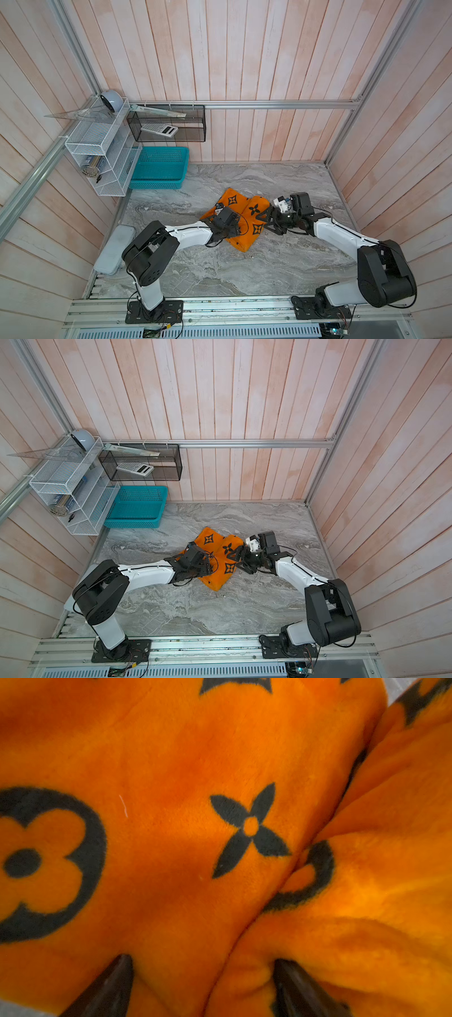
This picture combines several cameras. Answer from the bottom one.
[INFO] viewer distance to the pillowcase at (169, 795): 9.6 centimeters.
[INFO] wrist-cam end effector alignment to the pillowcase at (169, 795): Left: 1.7 centimeters, then up: 6.7 centimeters.
